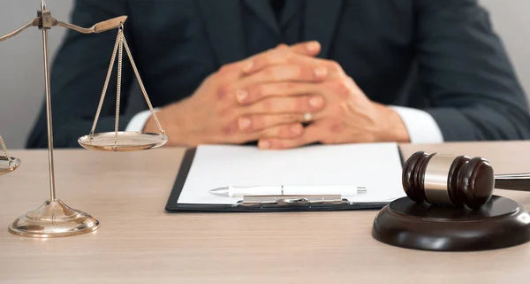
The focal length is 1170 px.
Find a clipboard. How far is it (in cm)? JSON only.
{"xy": [262, 199], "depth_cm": 106.6}
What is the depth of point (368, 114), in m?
1.559
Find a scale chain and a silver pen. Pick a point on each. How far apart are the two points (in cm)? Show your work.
Scale chain: pixel (118, 82), depth ≈ 102.7 cm
Silver pen: pixel (288, 190), depth ≈ 107.4 cm
Gap in the image plane ≈ 17.8 cm
Depth gap = 107.4 − 102.7 = 4.7 cm
Distance = √(gap in the image plane² + depth gap²) = √(17.8² + 4.7²) = 18.4 cm
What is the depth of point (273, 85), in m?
1.497
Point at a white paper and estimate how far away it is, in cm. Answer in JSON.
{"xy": [296, 170], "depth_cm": 123.0}
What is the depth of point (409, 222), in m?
0.924
